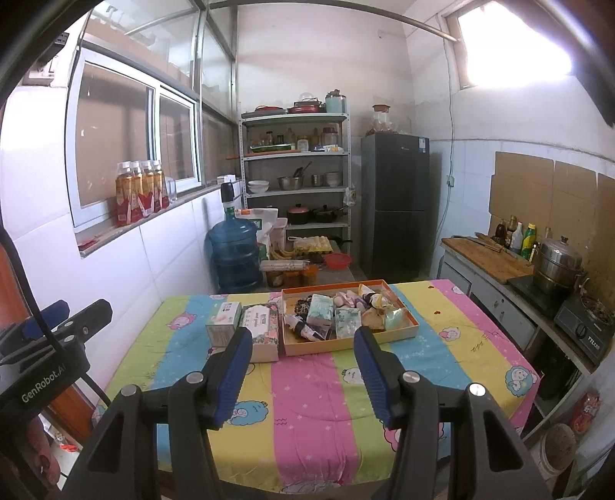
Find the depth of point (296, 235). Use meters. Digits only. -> 2.417
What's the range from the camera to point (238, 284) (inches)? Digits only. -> 50.5
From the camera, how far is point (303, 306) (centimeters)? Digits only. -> 57.6
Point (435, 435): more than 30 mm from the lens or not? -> yep
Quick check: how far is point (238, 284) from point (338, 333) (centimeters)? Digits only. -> 92.0
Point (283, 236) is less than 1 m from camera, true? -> nope
